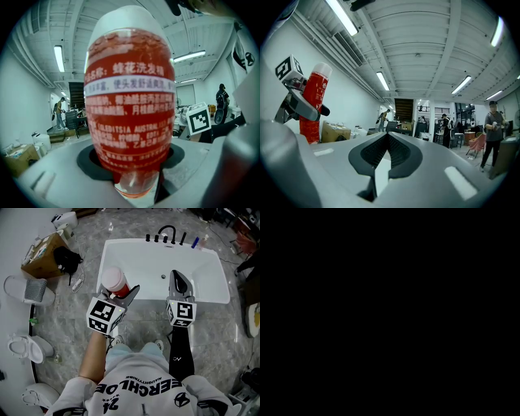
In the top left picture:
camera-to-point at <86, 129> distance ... 2.48m
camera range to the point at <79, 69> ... 1.87m
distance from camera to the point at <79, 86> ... 2.90m
